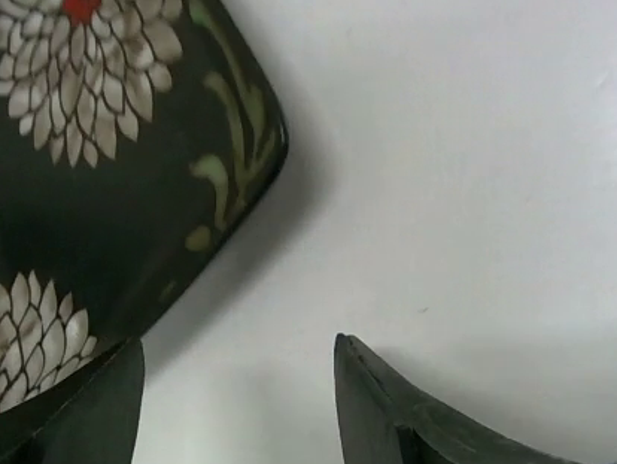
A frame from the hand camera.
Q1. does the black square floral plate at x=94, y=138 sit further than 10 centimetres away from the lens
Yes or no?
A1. yes

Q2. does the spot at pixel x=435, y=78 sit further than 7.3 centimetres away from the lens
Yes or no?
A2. yes

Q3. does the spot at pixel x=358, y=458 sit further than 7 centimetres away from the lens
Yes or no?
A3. yes

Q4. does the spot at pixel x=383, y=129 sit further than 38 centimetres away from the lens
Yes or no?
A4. no

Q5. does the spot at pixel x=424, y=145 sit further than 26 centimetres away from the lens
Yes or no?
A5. no

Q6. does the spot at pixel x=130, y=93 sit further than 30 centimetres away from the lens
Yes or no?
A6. no

